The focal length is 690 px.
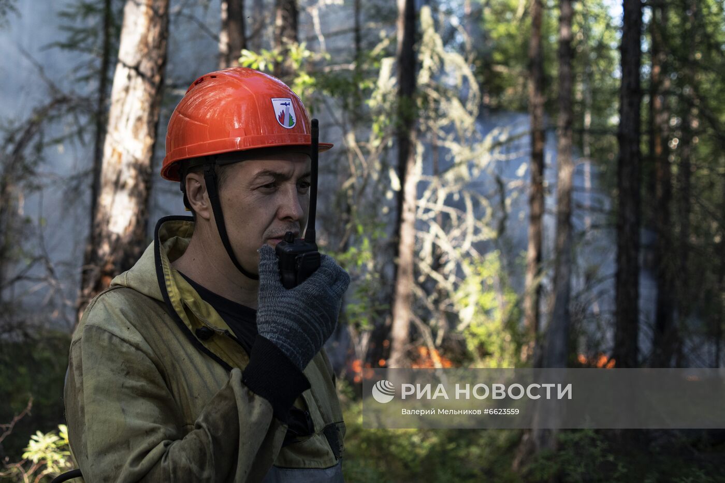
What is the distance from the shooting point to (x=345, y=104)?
7.54 m

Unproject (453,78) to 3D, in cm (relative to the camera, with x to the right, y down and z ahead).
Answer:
(240, -431, 1825)

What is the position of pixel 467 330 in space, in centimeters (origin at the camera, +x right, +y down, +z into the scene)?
(172, 145, 1130)

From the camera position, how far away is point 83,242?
46.9 feet

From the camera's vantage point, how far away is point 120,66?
532 cm

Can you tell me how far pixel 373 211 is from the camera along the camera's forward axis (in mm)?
10094

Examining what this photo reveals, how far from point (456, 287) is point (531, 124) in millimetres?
3974

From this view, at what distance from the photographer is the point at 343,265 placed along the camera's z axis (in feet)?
26.1

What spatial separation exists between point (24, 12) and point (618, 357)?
14134 millimetres

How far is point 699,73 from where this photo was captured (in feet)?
40.8

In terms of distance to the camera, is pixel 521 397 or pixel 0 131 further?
pixel 0 131

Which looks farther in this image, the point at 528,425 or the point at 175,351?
the point at 528,425

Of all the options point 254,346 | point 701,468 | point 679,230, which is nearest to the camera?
point 254,346

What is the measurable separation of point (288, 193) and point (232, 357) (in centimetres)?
54

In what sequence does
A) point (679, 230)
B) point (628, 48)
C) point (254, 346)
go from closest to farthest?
point (254, 346) → point (628, 48) → point (679, 230)

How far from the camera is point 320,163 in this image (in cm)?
1177

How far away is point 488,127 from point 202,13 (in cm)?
978

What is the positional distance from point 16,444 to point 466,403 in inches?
265

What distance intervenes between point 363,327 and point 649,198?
5.68 meters

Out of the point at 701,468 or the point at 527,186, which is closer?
the point at 701,468

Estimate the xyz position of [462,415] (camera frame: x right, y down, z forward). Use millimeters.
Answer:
(1559, 2722, 10805)

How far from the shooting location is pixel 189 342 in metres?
2.01

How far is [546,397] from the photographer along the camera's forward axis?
8422mm
